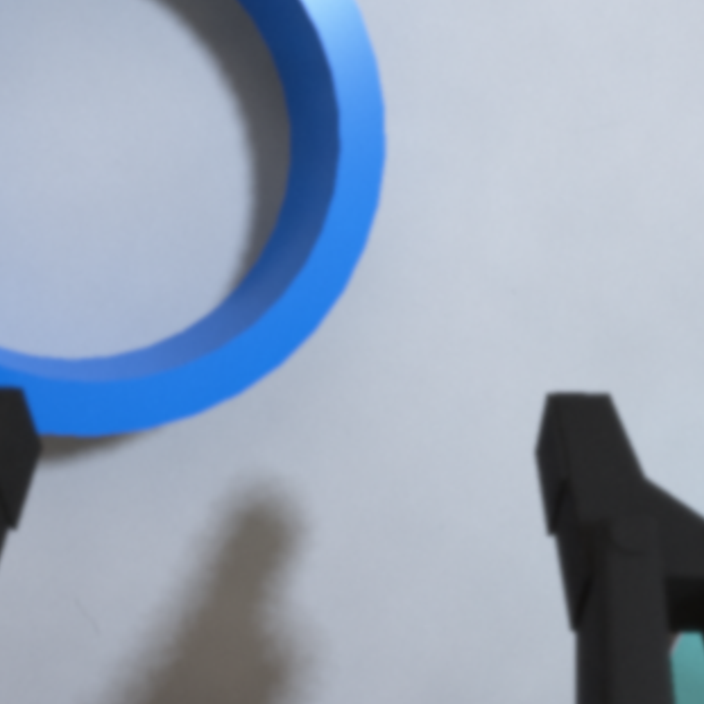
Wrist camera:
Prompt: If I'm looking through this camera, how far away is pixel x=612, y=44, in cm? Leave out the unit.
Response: 20.8

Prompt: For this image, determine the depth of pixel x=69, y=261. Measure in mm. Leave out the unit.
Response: 169

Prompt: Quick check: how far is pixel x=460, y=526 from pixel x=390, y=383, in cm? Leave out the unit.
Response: 3.6

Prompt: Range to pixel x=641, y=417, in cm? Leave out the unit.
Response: 22.5

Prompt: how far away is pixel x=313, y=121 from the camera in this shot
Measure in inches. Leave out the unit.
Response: 6.7

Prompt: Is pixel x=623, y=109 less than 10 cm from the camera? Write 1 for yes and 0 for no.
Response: 0

